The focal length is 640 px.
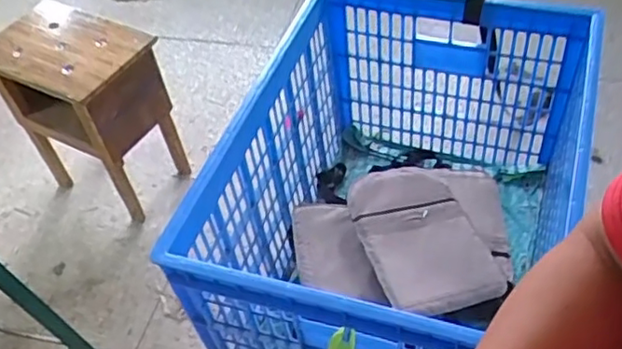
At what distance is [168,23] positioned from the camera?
222.0 cm

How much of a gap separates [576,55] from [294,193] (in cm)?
68.8

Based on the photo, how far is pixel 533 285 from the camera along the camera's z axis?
360mm

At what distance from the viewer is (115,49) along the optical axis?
4.857 feet

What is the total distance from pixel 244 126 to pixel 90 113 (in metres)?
0.428

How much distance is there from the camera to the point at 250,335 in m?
1.132

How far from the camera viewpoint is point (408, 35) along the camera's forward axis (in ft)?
4.692

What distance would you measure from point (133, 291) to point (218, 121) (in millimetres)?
568

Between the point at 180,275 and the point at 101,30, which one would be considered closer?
the point at 180,275

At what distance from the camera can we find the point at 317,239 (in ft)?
4.616

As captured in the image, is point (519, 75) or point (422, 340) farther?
point (519, 75)

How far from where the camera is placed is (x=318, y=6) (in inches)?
53.78

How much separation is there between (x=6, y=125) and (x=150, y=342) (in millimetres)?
945

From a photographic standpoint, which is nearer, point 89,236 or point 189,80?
point 89,236

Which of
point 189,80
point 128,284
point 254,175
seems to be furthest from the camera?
point 189,80

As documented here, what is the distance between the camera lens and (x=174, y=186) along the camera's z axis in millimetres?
1782

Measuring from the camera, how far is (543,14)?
4.082 feet

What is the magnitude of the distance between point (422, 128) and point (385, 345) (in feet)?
2.533

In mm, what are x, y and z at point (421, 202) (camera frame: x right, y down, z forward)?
(250, 62, 1442)

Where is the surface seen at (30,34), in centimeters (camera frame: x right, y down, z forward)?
(-64.6, -32.2, 156.5)

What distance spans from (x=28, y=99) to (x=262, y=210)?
61.9 cm

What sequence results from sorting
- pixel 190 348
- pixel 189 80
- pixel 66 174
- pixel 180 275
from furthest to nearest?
1. pixel 189 80
2. pixel 66 174
3. pixel 190 348
4. pixel 180 275

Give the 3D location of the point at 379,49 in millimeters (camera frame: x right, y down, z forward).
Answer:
(157, -285, 1485)
